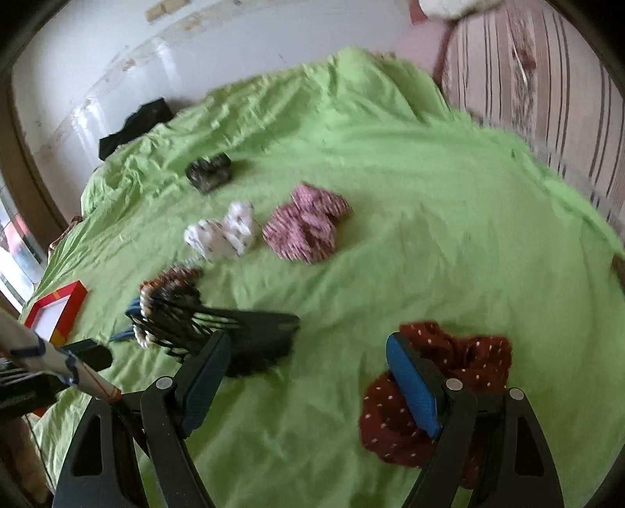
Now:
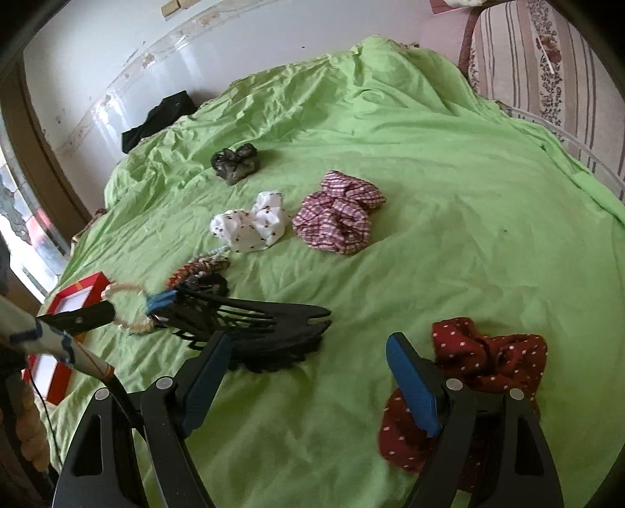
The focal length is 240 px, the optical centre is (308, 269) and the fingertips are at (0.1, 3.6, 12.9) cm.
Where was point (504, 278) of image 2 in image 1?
[468, 281]
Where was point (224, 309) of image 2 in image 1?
[198, 317]
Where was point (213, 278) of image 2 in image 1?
[187, 288]
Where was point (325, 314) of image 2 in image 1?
[295, 321]
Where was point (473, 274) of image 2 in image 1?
[437, 279]
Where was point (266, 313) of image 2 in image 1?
[240, 320]
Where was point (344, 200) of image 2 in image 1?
[312, 212]
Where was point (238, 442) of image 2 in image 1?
[217, 443]
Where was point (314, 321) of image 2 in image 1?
[285, 327]
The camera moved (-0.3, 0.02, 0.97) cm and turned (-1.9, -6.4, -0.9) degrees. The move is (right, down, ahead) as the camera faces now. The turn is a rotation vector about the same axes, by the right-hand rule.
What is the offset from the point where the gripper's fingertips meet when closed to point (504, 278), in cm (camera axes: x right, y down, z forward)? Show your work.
Match in image 1: (468, 281)
Lens distortion: too large to triangulate
Depth ≈ 12.8 cm
Right of the camera ≈ 13.9 cm
Down from the camera ≈ 0.6 cm
Offset = (right, down, depth) - fingertips = (13.9, 0.6, 12.8) - (0.1, 3.6, 12.9) = (13.8, -3.0, -0.1) cm
Would closing now pinch that exact spot? no
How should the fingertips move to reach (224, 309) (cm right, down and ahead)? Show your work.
Match in image 1: (198, 317)
Lens distortion: small
Without the rotation = (198, 317) rotated by (1.9, 6.4, 0.9) degrees = (229, 305)
Disparity in x = 229 - 224 = 5 px, too small to triangulate
Depth ≈ 17.0 cm
Right of the camera ≈ -6.4 cm
Down from the camera ≈ 3.0 cm
Offset = (right, down, depth) - fingertips = (-6.4, 3.0, 17.0) - (0.1, 3.6, 12.9) = (-6.5, -0.6, 4.1) cm
Would closing now pinch that exact spot? no
